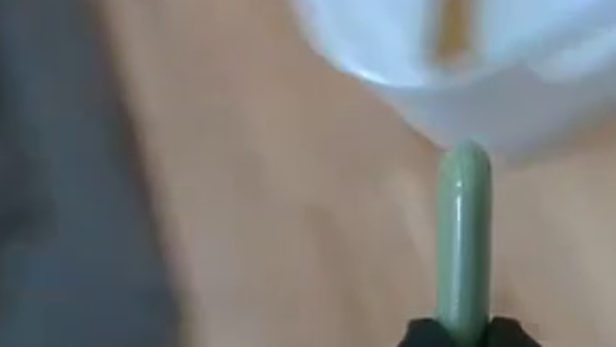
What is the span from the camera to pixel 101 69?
10.97 inches

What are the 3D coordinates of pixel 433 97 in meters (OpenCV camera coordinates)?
(0.026, -0.016, 0.144)

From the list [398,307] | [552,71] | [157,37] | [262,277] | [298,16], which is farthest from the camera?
[157,37]

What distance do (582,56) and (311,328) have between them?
0.386ft

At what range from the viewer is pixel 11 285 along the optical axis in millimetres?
266

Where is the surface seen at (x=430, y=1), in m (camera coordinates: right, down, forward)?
(0.041, -0.057, 0.231)

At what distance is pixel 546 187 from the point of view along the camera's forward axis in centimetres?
20.3

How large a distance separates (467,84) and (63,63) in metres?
0.193

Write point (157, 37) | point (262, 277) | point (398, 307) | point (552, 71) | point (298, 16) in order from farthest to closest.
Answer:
point (157, 37) → point (298, 16) → point (262, 277) → point (398, 307) → point (552, 71)

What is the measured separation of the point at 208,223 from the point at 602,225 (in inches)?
5.08

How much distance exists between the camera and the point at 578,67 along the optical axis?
0.157m

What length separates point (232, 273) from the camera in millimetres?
234

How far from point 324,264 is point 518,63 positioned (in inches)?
4.11

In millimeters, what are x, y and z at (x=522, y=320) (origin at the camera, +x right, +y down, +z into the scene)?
(63, 43, 194)

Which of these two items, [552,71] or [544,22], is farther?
[544,22]

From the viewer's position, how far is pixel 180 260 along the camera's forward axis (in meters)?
0.243

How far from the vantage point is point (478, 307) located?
9.6cm

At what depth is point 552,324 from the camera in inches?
7.52

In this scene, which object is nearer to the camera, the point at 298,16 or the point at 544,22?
the point at 544,22

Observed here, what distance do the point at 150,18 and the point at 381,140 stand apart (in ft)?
0.351

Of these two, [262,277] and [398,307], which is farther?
[262,277]

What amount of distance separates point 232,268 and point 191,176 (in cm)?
3.7

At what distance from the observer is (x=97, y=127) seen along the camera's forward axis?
0.272 m
